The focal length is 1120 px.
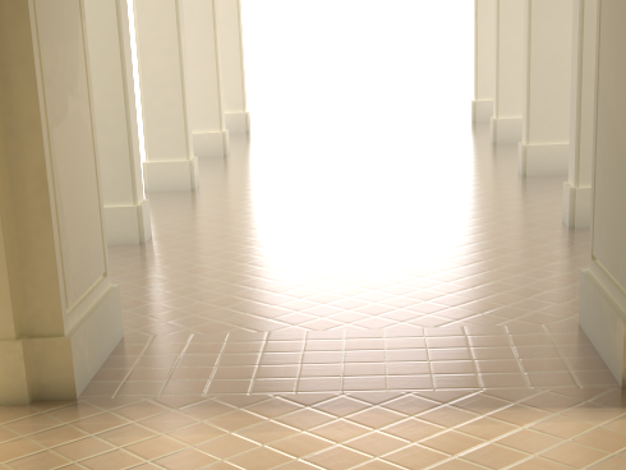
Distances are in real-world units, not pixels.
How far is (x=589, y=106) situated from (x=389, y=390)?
578 centimetres

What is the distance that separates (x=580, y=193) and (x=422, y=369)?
513cm

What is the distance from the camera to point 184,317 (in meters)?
9.21

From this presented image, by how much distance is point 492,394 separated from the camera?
23.1 feet

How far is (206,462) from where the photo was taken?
20.0 ft

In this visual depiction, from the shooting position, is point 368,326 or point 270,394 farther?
point 368,326

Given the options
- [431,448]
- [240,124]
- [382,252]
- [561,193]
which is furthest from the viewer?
[240,124]

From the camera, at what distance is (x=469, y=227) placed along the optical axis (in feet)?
40.8

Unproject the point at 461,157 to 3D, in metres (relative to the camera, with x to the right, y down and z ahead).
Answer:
(2.35, -1.20, 18.17)

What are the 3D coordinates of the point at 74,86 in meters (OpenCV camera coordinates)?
(-1.65, -1.02, 7.82)

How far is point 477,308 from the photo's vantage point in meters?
9.10

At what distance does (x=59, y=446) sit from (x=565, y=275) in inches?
208

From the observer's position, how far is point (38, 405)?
23.5 feet

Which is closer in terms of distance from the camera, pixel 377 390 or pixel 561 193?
pixel 377 390

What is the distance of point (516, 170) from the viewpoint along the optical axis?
16.5m

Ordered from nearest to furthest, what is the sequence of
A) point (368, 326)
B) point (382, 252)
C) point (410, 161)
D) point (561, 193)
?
1. point (368, 326)
2. point (382, 252)
3. point (561, 193)
4. point (410, 161)

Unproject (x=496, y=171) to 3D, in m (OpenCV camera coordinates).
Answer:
(2.63, -0.88, 16.49)

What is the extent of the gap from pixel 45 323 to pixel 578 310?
4173 millimetres

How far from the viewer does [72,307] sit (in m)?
7.56

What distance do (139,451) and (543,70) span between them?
1079cm

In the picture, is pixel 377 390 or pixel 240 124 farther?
pixel 240 124

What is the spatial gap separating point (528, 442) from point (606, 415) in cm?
64

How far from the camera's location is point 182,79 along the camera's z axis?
15938 millimetres
